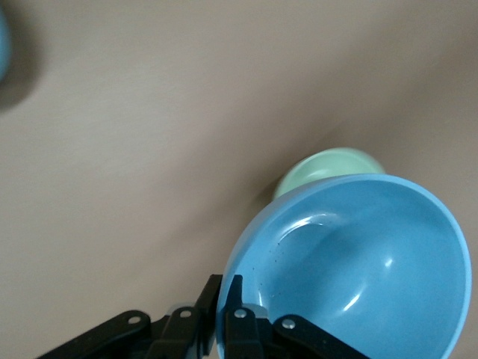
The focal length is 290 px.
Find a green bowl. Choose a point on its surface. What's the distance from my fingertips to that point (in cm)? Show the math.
Where the fingertips would meet: at (223, 292), depth ≈ 16.4 cm
Green bowl: at (339, 161), depth ≈ 33.7 cm
Forward = object depth − fingertip depth = 33.7 − 16.4 = 17.3 cm
Right of the fingertips ≈ 12.5 cm
Down from the fingertips ≈ -8.7 cm
Total distance = √(forward² + right² + down²) = √(17.3² + 12.5² + (-8.7)²) = 23.0 cm
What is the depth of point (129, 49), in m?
0.297
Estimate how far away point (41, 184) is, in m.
0.308
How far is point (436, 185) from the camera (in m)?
0.392
